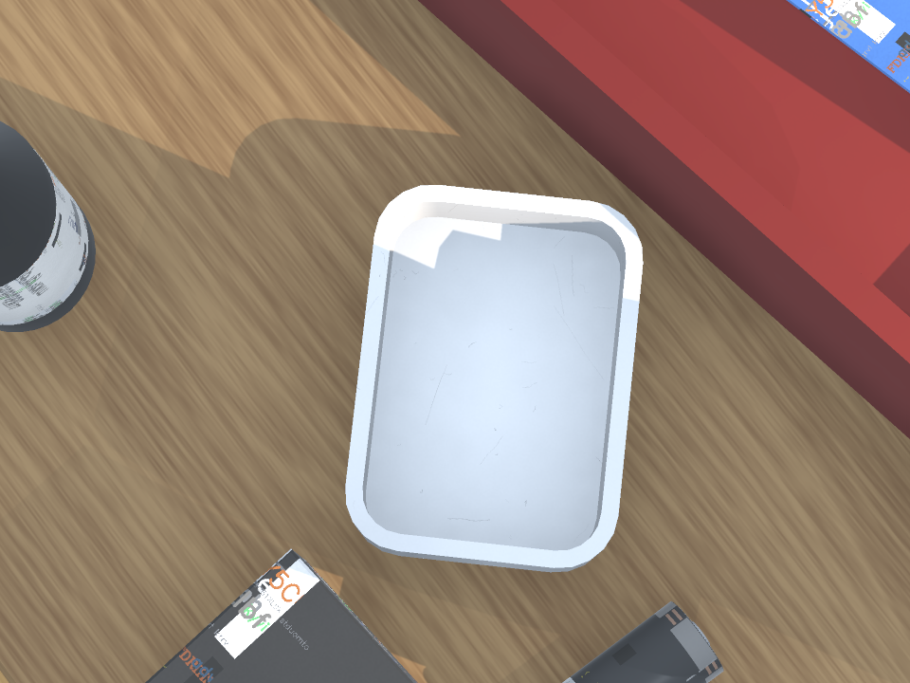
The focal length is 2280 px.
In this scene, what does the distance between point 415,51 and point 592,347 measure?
0.111m

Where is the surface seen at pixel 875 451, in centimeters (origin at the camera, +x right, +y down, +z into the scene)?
(13.0, 3.4, 70.9)

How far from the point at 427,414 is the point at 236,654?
116 mm

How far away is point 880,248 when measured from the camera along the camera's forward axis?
2.346 ft

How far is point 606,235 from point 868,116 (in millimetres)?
93

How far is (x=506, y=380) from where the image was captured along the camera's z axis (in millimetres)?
709

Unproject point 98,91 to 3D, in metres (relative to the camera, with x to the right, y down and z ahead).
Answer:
(-0.113, -0.079, 0.726)

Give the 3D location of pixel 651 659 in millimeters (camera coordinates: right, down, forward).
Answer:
(58, 94, 674)

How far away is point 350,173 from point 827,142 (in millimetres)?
151

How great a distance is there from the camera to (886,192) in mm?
718

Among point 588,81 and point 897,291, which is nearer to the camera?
point 588,81

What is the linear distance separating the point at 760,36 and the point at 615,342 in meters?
0.111

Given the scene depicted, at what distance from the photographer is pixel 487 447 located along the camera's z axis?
706 millimetres

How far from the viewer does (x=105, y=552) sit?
704 mm

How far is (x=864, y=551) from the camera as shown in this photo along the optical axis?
704 mm

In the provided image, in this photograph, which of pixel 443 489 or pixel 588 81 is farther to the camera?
pixel 443 489

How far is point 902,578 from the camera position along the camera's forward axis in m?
0.703

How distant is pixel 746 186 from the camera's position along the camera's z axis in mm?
645

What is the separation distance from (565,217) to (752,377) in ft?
0.256

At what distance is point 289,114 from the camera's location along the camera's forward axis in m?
0.725
